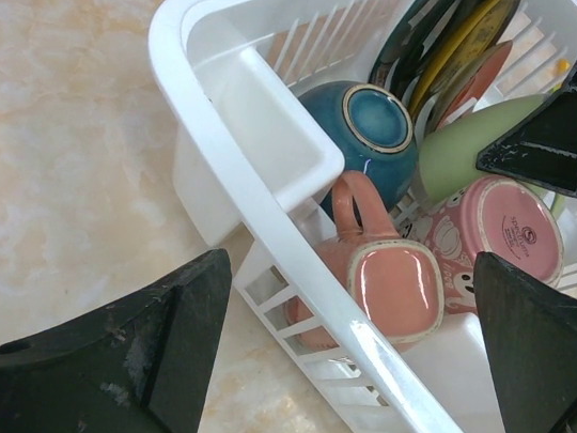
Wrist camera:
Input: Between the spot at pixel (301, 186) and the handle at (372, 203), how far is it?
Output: 4.0 cm.
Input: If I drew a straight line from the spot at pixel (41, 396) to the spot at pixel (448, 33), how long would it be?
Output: 35.1 cm.
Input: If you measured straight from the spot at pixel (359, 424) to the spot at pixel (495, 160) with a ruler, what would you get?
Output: 19.5 cm.
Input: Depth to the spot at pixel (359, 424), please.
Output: 29.2 cm.
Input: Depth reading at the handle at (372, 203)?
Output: 25.1 cm.
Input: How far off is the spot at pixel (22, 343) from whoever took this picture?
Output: 8.3 cm.
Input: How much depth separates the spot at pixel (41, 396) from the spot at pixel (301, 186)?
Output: 19.5 cm.
